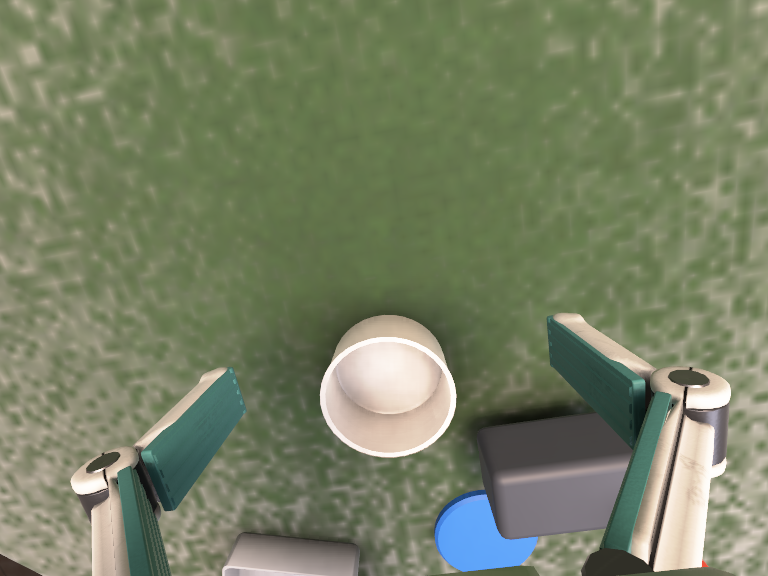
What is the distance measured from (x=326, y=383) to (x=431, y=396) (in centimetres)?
10.6

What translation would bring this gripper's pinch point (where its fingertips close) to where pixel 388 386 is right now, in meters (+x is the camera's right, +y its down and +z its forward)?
(0.002, 0.054, 0.160)

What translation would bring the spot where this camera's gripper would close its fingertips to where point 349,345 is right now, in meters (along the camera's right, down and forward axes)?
(-0.028, 0.007, 0.102)

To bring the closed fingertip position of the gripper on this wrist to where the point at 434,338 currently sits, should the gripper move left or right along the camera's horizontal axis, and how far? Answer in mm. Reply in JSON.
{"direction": "right", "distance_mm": 40}

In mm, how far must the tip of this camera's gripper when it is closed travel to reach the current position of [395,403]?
179

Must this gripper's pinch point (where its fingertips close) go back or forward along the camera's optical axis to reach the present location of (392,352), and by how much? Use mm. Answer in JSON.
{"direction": "forward", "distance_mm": 151}

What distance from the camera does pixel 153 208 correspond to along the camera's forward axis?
0.295 m

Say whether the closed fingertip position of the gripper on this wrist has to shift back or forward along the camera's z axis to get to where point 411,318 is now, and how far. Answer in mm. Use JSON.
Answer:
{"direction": "forward", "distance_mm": 146}

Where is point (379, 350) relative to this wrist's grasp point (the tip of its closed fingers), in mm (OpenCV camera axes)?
(-6, 20, 151)

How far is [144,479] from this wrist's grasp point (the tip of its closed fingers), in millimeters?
99

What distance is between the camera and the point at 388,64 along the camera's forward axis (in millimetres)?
264

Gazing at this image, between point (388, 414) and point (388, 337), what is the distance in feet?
0.361

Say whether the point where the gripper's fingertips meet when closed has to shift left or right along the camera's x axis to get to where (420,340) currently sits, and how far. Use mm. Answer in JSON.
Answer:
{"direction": "right", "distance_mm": 25}

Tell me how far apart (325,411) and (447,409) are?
9.4 centimetres

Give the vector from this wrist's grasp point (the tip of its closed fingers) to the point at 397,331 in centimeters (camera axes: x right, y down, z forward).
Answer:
(0.8, -0.3, 10.6)

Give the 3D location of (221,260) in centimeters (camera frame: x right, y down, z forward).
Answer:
(-13.7, -2.3, 30.5)

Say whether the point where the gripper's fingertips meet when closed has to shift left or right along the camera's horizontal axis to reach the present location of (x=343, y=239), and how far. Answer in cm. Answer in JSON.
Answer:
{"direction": "left", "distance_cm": 3.6}

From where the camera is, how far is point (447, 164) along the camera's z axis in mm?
281

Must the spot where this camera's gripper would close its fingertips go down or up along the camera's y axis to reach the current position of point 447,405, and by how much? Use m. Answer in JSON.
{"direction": "down", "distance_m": 0.056}

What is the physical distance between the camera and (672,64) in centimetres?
25.9
